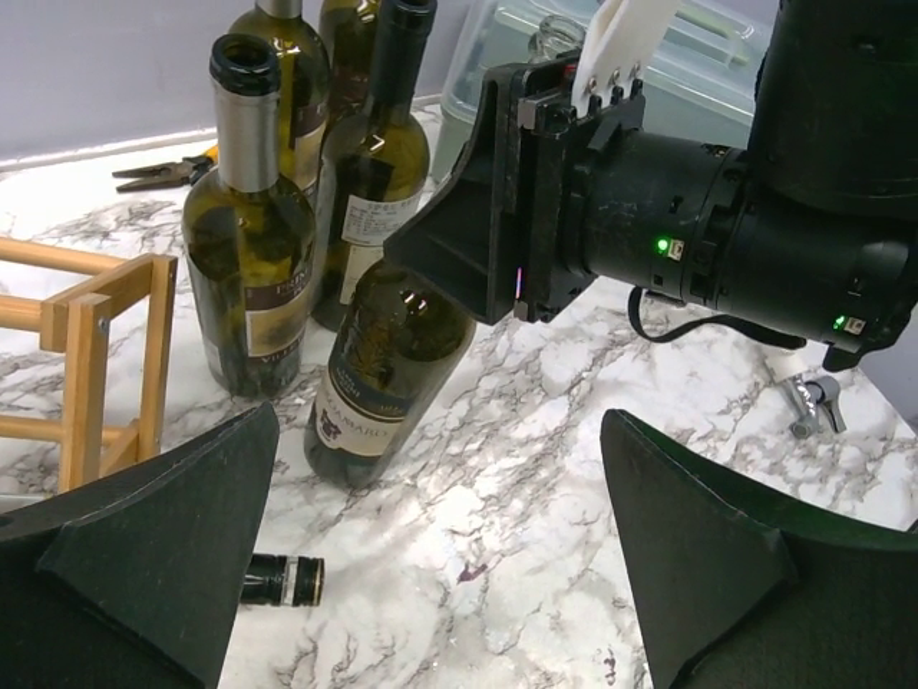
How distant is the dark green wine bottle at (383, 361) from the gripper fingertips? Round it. approximately 17 centimeters
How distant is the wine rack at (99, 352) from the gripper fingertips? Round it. approximately 16 centimeters
